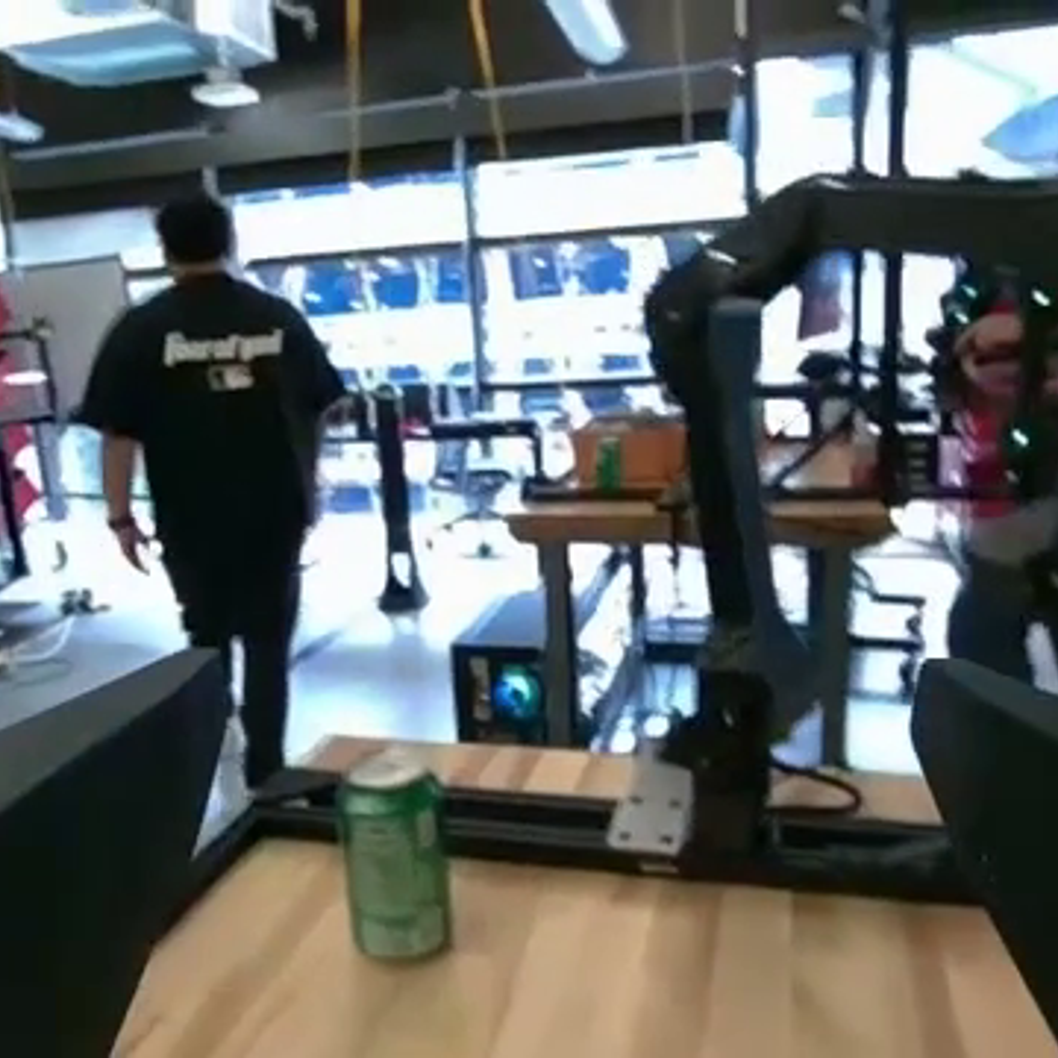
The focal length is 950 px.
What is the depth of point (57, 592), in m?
5.23
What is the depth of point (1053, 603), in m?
0.45
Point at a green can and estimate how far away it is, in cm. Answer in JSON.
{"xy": [392, 803], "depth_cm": 57.5}
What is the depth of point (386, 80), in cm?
469.5
